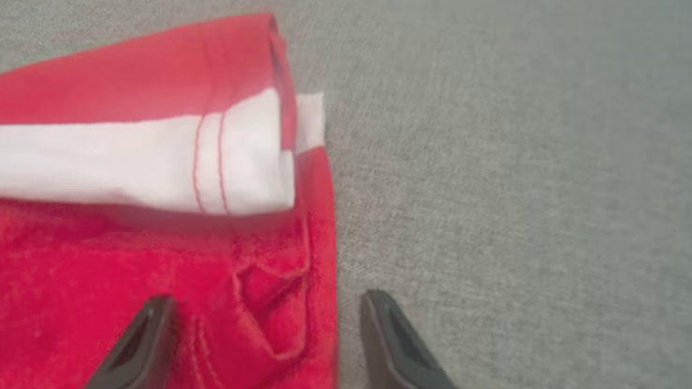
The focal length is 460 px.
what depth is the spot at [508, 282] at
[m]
0.103
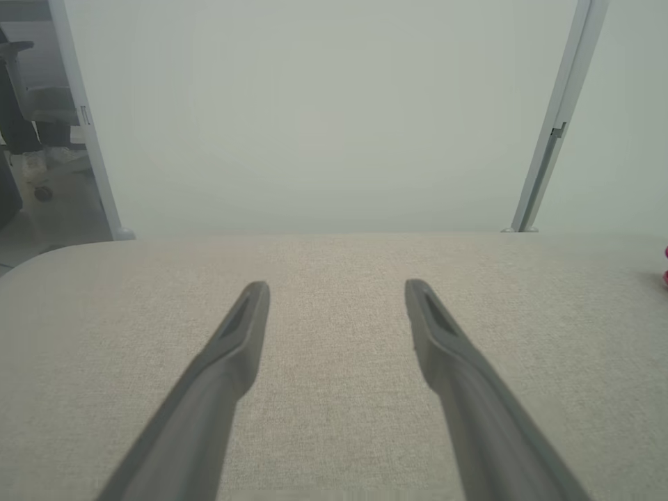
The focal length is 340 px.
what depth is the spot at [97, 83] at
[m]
0.645
